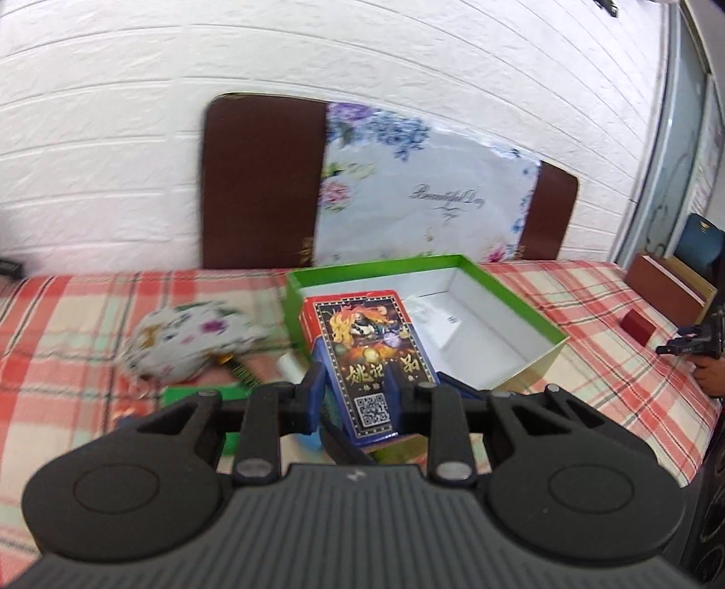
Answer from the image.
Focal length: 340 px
If you measured straight from the card box at (362,344) to the green box at (520,312) with a ruler, what would you get?
(1) 15.5 cm
(2) 49.6 cm
(3) 33.6 cm
(4) 22.8 cm
(3) 33.6 cm
Quick one: point (452,60) or the card box at (362,344), which is farther out from the camera?
(1) point (452,60)
(2) the card box at (362,344)
(1) point (452,60)
How far does point (342,80) sit from point (123,95)?
(1) 31.0 cm
(2) 48.4 cm
(1) 31.0 cm
